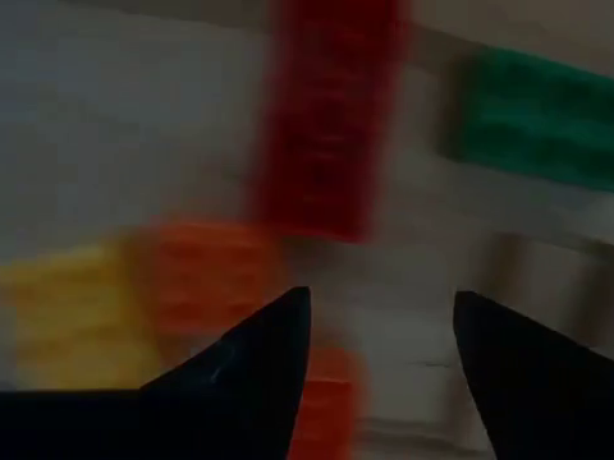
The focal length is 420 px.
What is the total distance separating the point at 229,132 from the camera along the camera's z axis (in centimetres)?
12.9

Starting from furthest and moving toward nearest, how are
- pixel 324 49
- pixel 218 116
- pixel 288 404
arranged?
pixel 218 116 > pixel 324 49 > pixel 288 404

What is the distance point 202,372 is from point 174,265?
0.059 m

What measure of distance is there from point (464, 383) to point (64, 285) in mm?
132

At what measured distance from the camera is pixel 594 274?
13.9 cm

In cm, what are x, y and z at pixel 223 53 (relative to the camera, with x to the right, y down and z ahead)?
(-2.4, -5.2, 12.5)

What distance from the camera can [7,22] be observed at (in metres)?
0.123

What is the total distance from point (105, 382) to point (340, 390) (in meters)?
0.067

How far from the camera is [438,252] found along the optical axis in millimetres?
137

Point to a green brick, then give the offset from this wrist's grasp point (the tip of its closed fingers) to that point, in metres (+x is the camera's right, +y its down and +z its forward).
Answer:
[562,122], offset (0.052, -0.050, 0.004)

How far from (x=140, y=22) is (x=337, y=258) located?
91mm

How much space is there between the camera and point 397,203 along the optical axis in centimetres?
13.5

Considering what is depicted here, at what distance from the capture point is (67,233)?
134 millimetres

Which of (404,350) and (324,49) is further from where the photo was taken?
(404,350)

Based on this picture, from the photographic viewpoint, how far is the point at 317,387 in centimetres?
12.2

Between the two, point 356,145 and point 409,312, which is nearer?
point 356,145

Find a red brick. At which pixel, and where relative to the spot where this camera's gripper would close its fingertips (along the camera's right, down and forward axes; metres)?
[325, 122], offset (-0.016, -0.047, 0.000)

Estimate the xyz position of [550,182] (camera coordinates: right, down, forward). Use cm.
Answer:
(8.3, -1.6, 13.3)

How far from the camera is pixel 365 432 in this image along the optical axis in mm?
150
